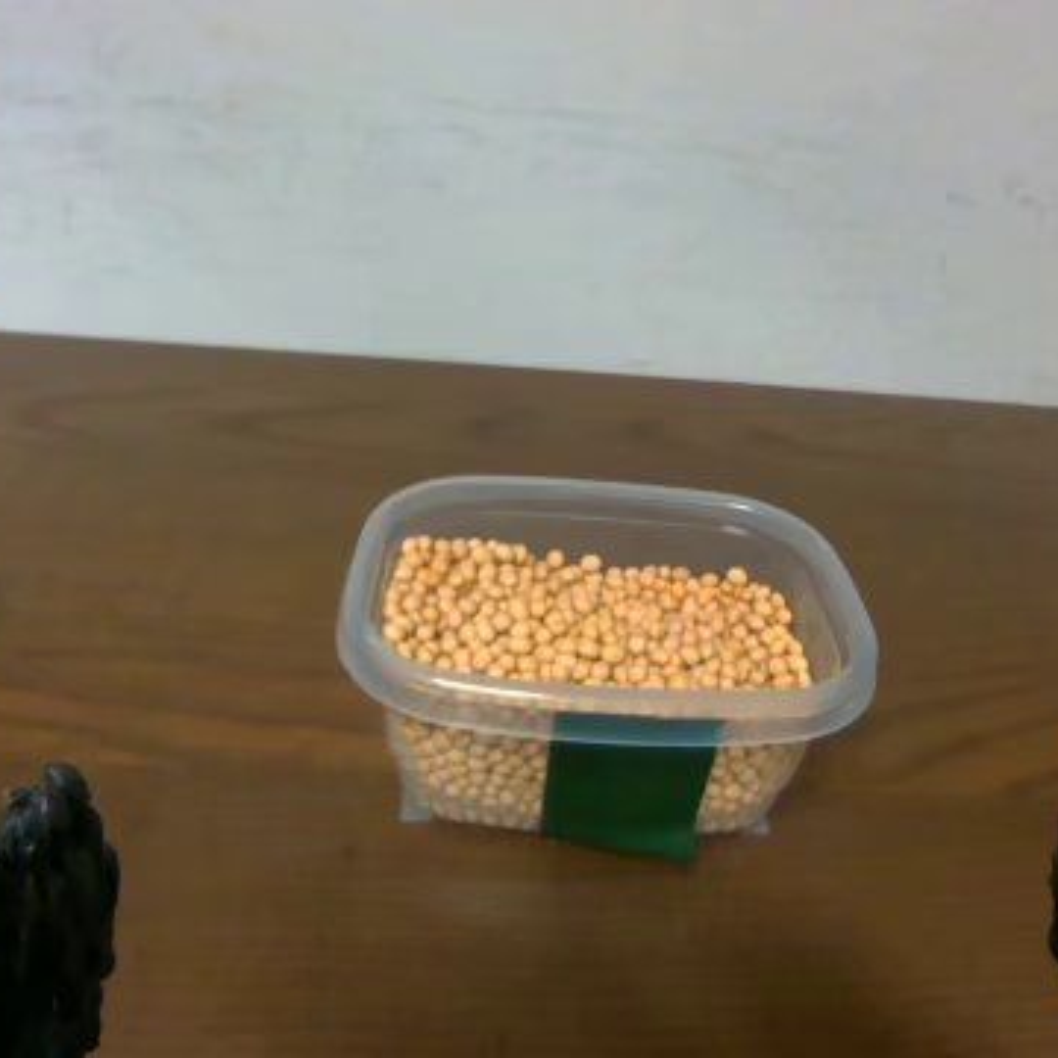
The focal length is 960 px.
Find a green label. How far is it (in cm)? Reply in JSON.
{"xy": [624, 792], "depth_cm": 27.8}
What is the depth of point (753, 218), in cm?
58.0
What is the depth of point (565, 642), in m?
0.300
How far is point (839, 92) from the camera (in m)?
0.546
